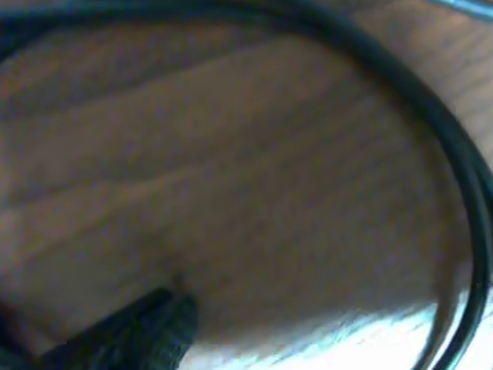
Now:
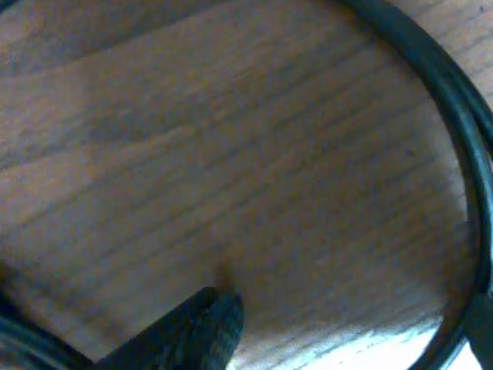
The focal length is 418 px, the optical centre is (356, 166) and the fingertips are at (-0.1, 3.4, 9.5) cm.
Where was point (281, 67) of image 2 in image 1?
[287, 111]
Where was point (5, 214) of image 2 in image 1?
[10, 252]
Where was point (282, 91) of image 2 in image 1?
[288, 134]
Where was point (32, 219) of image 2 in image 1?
[37, 256]
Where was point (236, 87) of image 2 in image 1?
[244, 130]
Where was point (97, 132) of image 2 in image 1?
[107, 172]
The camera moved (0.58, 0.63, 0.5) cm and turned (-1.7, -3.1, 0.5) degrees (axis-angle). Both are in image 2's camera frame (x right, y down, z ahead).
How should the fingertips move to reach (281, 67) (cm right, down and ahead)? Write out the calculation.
Same point in image 1: (287, 111)
Lens distortion: small
Corrected for the turn = (287, 111) rotated by (1.7, 3.1, -0.5) degrees = (309, 99)
Shift in y = 99 − 67 = 32 px
Pixels from centre = 99 − 166 = -67 px
Depth = (focal length × move down − pixels from centre × move ahead) ÷ shift = (418 × 0.63 − (-67) × 0.5) ÷ 32 = (263.34 − (-33.5)) ÷ 32 = 296.84 ÷ 32 = 9.3 cm
Right of the camera = (x − centre x) × depth ÷ focal length = (281 − 356) × 9.3 ÷ 418 = -1.7 cm
Down from the camera = (y − centre y) × depth ÷ focal length = (67 − 166) × 9.3 ÷ 418 = -2.2 cm
Offset = (right, down, depth) − fingertips = (-1.7, -2.2, 9.3) − (-0.1, 3.4, 9.5) = (-1.6, -5.6, -0.2) cm
If I closed now, would that point be between the fingertips? no
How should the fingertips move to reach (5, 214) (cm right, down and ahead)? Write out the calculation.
Same point in image 1: (10, 252)
Lens distortion: small
Corrected for the turn = (10, 252) rotated by (1.7, 3.1, -0.5) degrees = (49, 239)
Shift in x = 49 − 5 = 44 px
Pixels from centre = 49 − 356 = -307 px
Depth = (focal length × move right − pixels from centre × move ahead) ÷ shift = (418 × 0.58 − (-307) × 0.5) ÷ 44 = (242.44 − (-153.5)) ÷ 44 = 395.94 ÷ 44 = 9.0 cm
Right of the camera ≈ -7.7 cm
Down from the camera ≈ 1.1 cm
Offset = (right, down, depth) − fingertips = (-7.7, 1.1, 9.0) − (-0.1, 3.4, 9.5) = (-7.6, -2.3, -0.5) cm
If I closed now, would that point be between the fingertips? no
